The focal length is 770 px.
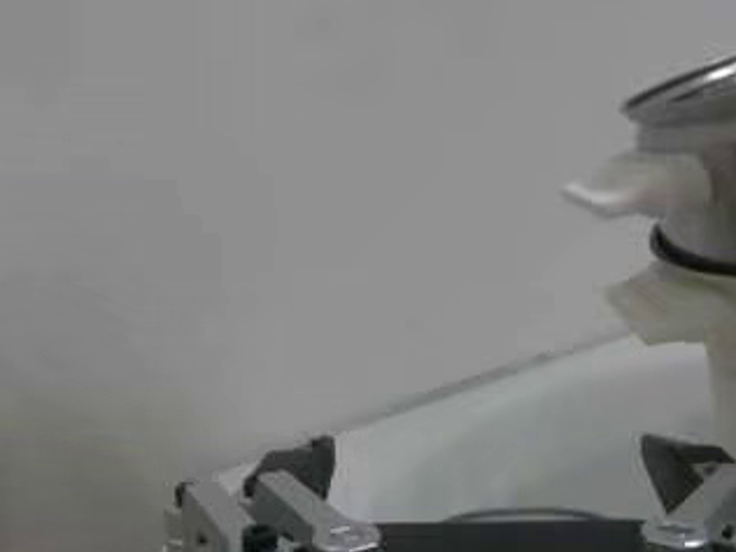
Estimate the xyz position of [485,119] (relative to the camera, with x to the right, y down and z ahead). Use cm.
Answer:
(10.3, -13.4, 65.4)

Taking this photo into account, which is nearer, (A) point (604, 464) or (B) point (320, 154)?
(A) point (604, 464)

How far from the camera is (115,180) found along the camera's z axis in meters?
0.681

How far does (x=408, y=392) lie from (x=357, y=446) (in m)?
0.078

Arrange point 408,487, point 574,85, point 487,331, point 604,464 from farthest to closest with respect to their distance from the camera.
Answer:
1. point 487,331
2. point 574,85
3. point 408,487
4. point 604,464

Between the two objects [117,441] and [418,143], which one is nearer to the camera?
[418,143]

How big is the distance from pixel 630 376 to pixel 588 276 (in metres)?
0.116

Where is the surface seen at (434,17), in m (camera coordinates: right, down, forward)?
(0.057, -0.215, 0.639)

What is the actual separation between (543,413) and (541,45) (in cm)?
30.6

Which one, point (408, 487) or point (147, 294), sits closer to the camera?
point (408, 487)

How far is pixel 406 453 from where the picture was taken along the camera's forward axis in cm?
61.1

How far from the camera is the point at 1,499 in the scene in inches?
29.52

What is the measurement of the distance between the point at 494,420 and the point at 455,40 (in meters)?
0.316

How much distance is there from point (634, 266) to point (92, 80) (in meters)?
0.494

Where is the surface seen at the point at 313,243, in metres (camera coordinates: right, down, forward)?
(-0.046, -0.028, 0.683)

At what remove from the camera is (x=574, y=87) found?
0.645m

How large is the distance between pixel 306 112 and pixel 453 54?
13.4 cm

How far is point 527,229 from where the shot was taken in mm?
672

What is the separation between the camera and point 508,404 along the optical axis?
2.063 ft

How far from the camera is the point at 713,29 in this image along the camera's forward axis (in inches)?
24.71

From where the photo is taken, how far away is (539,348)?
0.693 m

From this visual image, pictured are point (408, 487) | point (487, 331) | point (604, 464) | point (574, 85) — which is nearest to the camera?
point (604, 464)

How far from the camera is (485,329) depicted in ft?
2.270
